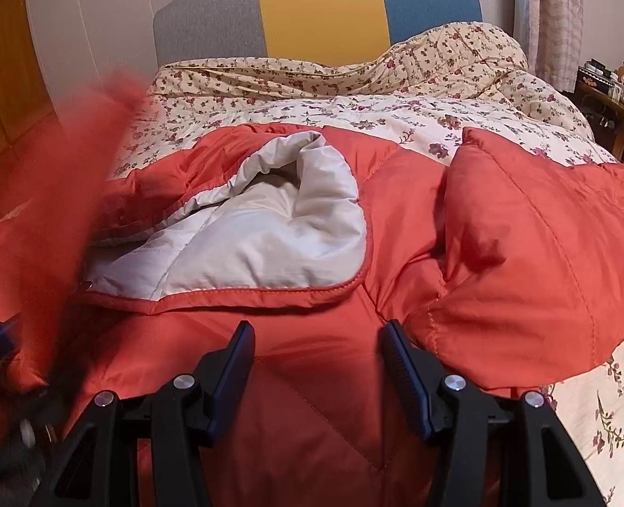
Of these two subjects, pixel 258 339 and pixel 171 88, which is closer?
pixel 258 339

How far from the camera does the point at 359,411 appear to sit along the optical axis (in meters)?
0.09

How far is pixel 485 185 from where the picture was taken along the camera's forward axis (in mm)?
122

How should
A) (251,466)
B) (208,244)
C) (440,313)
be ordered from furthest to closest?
(208,244), (440,313), (251,466)

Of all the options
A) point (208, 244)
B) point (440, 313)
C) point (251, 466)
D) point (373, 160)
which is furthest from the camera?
point (373, 160)

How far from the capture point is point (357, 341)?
0.358ft

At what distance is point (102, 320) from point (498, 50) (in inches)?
43.06

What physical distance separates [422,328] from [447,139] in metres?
0.22

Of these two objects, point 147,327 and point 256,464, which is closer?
point 256,464

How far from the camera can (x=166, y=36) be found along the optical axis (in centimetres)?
65.0

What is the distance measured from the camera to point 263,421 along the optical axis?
0.09m

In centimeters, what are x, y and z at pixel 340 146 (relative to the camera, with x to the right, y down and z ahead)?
(2.0, -7.6, 19.2)

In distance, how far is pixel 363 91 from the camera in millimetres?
710

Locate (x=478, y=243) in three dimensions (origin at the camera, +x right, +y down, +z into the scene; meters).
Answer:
(0.071, -0.005, 0.108)

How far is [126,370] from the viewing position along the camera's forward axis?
10.4 centimetres

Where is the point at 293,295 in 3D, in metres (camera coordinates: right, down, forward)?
(-0.008, 0.017, 0.116)

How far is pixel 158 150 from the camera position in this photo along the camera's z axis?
46.2cm

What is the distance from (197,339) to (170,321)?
0.059 feet

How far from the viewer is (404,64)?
0.69 m

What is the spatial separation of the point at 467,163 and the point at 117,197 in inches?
9.28

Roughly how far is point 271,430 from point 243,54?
0.93 metres

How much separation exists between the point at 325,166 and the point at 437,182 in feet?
0.27

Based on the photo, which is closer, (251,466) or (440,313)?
(251,466)
